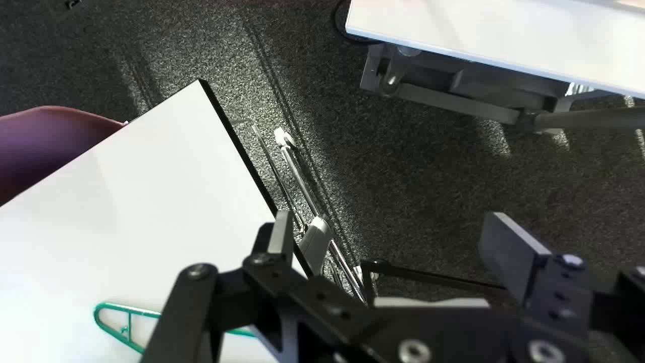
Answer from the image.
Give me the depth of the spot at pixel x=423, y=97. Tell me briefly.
Close to 1076 mm.
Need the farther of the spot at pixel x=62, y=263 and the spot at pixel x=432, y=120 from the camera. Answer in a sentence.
That's the spot at pixel x=432, y=120.
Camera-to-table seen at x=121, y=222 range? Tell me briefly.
Somewhere near 508 mm.
